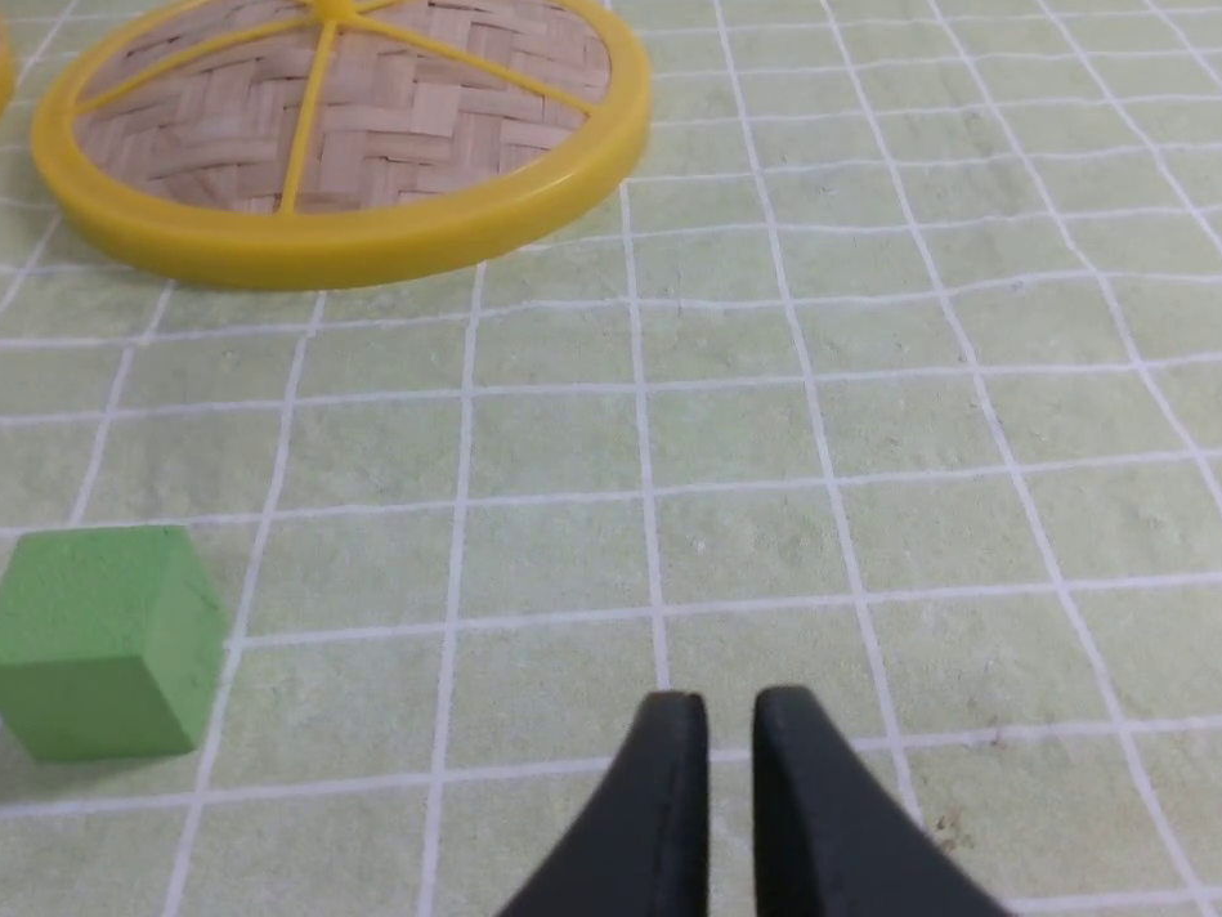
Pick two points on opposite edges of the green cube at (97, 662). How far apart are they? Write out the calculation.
Real span ≈ 4.8 cm
Edge pixels: (91, 528), (102, 758)
Apparent span = √((102 − 91)² + (758 − 528)²) = 230 px
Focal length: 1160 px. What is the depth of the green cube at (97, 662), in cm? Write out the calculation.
Distance from the camera = focal length × real span ÷ apparent span = 1160 × 4.8 ÷ 230 = 24.2 cm
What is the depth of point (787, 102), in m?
0.46
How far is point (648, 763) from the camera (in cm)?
9.8
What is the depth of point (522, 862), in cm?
23.0
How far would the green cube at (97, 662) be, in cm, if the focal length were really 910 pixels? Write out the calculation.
Distance from the camera = focal length × real span ÷ apparent span = 910 × 4.8 ÷ 230 = 19.0 cm
